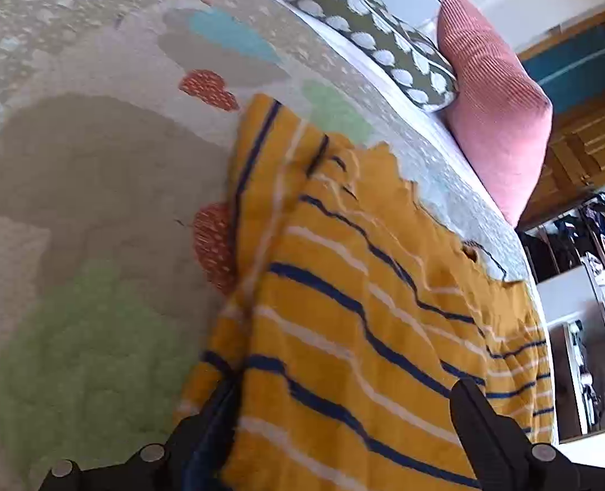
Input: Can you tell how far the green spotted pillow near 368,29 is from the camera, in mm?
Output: About 446 millimeters
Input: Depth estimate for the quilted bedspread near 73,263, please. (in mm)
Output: About 114 millimeters
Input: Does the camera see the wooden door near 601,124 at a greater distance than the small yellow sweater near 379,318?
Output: Yes
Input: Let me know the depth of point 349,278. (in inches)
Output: About 5.9 inches
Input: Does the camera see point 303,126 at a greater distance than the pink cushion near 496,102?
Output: No
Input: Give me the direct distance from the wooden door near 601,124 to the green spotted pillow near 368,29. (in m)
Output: About 2.944 meters
